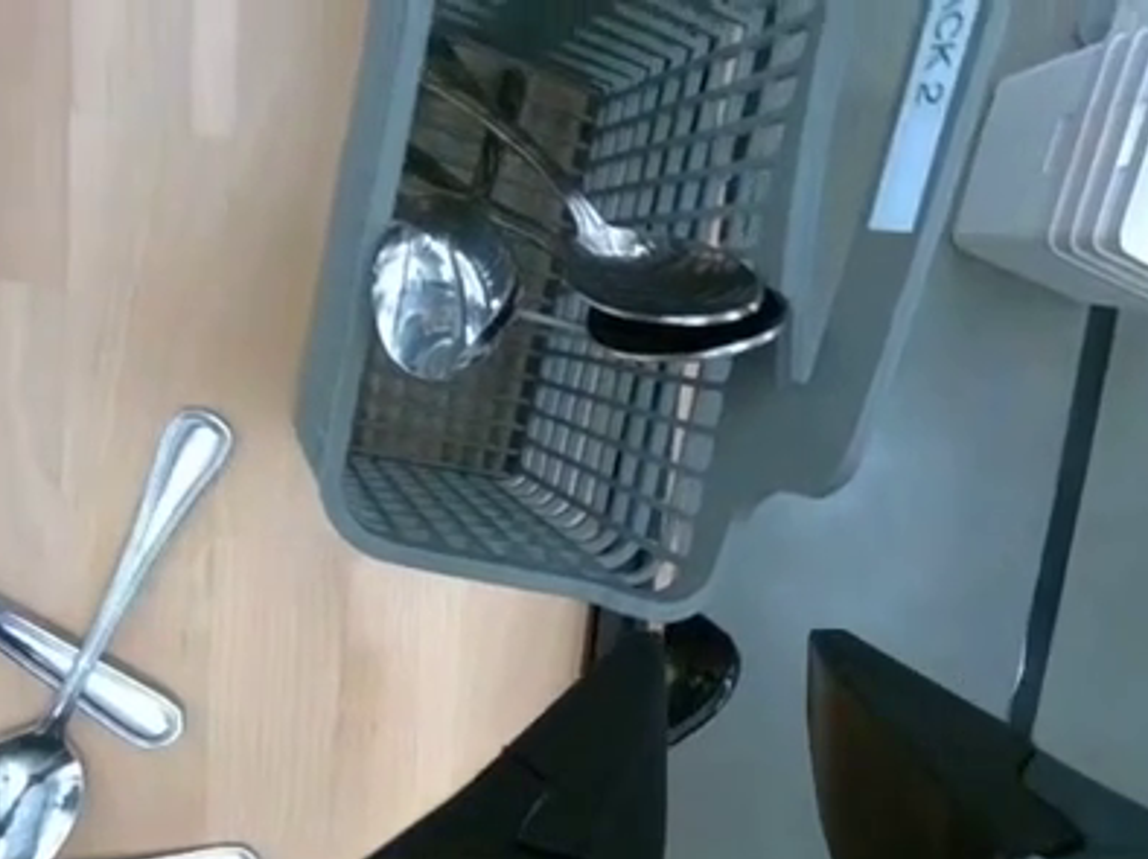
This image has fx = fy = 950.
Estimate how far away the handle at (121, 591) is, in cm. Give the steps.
Actual span ~ 12.4 cm
Endpoints: (51, 732), (211, 412)
Span in the image = sqrt((211 - 51)**2 + (732 - 412)**2) = 358 px
Depth = focal length * actual span / span in the image = 950 * 12.4 / 358 = 32.9 cm
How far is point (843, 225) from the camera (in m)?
0.210
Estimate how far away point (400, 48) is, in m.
0.205
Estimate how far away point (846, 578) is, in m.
1.568
